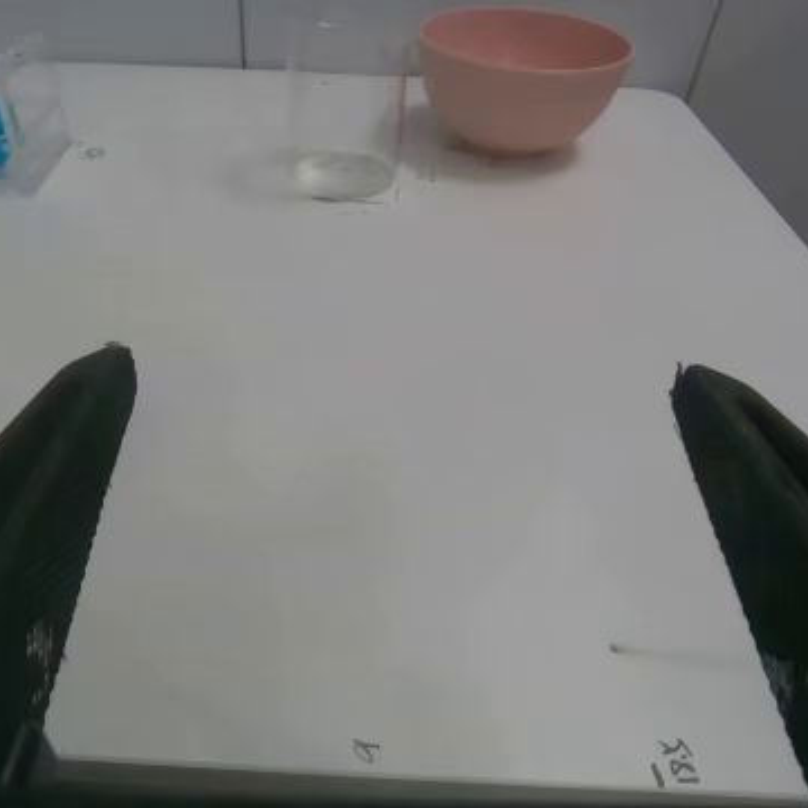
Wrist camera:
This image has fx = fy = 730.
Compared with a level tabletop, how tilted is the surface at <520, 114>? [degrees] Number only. 70
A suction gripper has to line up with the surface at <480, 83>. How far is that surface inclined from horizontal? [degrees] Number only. 73
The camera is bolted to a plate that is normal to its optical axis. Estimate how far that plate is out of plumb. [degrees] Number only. 41
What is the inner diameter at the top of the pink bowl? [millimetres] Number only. 139
